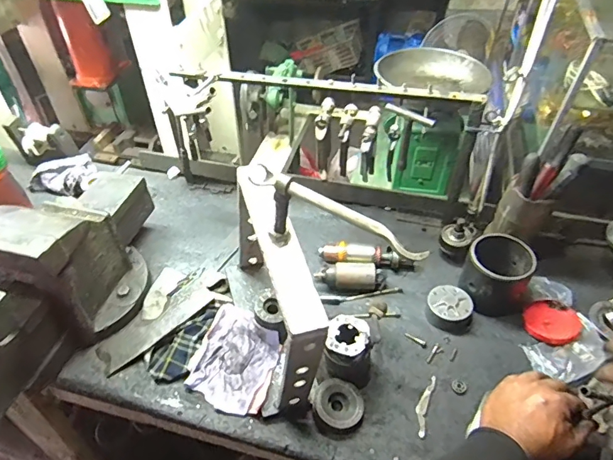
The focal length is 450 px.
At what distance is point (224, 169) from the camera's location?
1.152 m

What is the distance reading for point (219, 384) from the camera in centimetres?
77.6

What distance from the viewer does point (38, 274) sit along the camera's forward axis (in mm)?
690

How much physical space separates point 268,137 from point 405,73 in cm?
50.1

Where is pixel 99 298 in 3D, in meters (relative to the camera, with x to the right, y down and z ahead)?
(-0.395, 0.130, 0.832)

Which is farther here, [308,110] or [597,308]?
[308,110]

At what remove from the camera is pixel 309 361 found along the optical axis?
62.1 centimetres

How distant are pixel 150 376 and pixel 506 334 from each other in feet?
2.125

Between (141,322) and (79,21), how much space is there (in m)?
0.915

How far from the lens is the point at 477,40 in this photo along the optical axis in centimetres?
257.9

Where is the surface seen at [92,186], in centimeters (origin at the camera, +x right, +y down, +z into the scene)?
(-45.7, -9.2, 93.0)

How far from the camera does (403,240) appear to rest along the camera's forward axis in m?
1.019

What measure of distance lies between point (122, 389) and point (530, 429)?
2.062 ft

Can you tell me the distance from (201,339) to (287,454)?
0.248 m

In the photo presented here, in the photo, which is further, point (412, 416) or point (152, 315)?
point (152, 315)

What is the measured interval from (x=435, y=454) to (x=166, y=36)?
3.341ft

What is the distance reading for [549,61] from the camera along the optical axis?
1067 millimetres

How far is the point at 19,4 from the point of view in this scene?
1401mm

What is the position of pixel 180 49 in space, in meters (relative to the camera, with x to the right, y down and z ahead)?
(-0.307, -0.438, 1.074)

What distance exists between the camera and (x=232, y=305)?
0.851 metres

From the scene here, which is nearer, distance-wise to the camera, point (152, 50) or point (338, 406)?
point (338, 406)

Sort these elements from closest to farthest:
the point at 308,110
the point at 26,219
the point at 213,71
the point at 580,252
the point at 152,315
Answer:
the point at 26,219 → the point at 152,315 → the point at 580,252 → the point at 213,71 → the point at 308,110

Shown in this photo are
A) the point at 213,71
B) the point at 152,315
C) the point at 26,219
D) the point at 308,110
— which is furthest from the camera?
the point at 308,110
